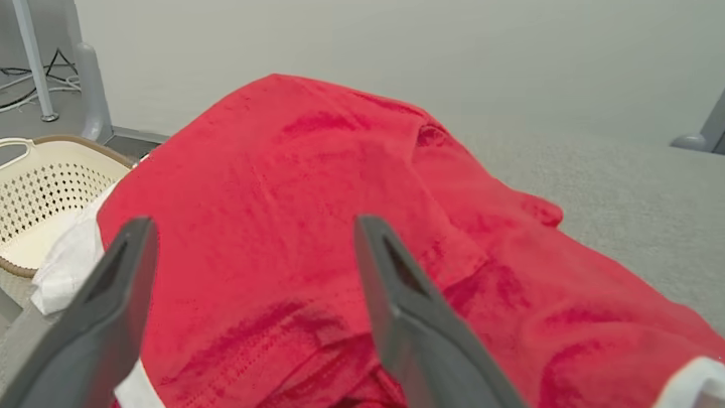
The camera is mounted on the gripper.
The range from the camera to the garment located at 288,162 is 0.221 m.
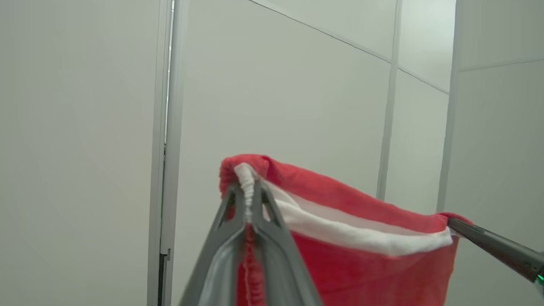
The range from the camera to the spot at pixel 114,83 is 0.575 m.
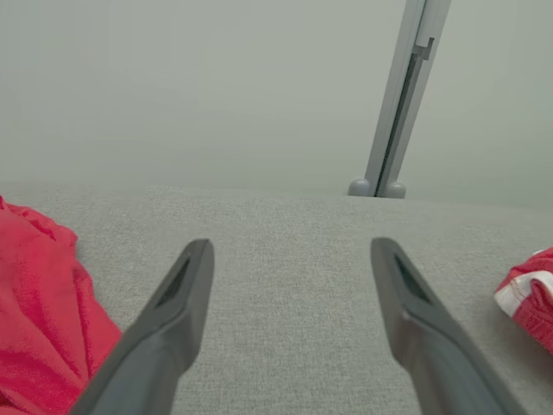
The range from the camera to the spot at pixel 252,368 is 0.215 m.
